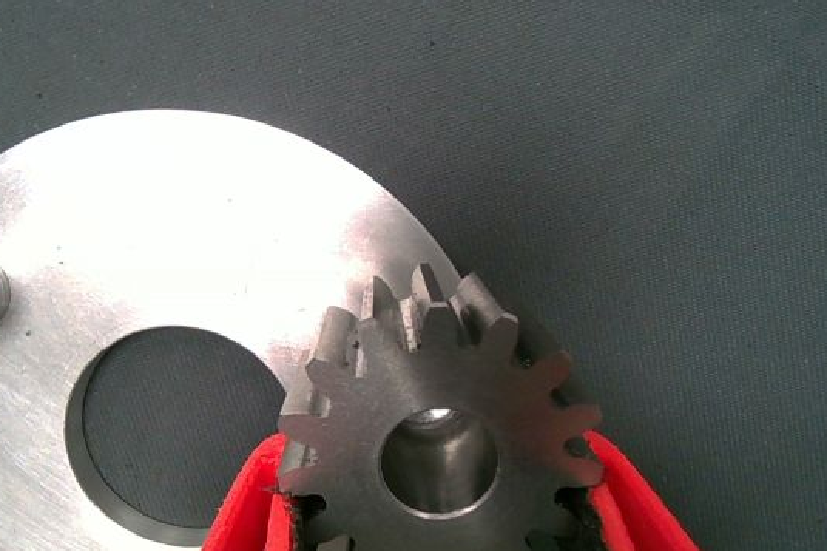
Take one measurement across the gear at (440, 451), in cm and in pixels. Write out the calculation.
Physical span ~ 3.6 cm
Opposite edges: (317, 344), (531, 530)
Span in the image = sqrt((531 - 317)**2 + (530 - 344)**2) = 284 px
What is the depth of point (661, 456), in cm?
13.5
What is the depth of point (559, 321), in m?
0.13
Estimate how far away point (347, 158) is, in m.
0.12
